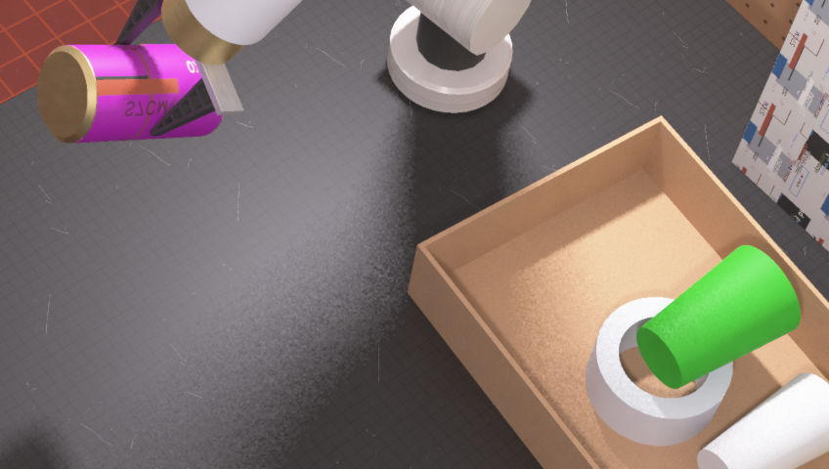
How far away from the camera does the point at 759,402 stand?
1.535 meters

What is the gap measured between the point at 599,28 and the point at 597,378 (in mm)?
403

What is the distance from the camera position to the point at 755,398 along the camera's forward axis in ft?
5.041

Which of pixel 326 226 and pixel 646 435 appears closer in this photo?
pixel 646 435

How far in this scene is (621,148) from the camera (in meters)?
1.587

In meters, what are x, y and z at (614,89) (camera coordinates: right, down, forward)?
(0.185, -0.134, 1.704)

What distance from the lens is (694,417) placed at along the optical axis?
1.469 meters

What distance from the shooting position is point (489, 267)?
5.178ft

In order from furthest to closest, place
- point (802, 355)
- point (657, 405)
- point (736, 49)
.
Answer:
1. point (736, 49)
2. point (802, 355)
3. point (657, 405)

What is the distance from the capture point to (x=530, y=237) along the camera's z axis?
5.248 ft

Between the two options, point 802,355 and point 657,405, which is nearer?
point 657,405

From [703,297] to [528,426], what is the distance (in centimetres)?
17.3

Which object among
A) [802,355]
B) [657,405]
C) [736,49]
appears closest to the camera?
[657,405]

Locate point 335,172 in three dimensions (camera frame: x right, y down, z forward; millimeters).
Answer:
(-69, -55, 1618)

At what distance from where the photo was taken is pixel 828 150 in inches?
61.30

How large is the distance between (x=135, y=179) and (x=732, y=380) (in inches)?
21.19

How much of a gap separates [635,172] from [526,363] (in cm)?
22.9

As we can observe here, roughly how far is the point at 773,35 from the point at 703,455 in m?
0.679

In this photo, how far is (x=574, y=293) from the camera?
1.573 metres

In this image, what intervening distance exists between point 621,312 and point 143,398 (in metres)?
0.395

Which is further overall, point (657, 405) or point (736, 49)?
point (736, 49)

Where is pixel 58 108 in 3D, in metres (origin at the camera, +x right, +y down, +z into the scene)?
(-0.240, -0.085, 1.242)

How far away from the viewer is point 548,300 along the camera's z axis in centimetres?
156.7
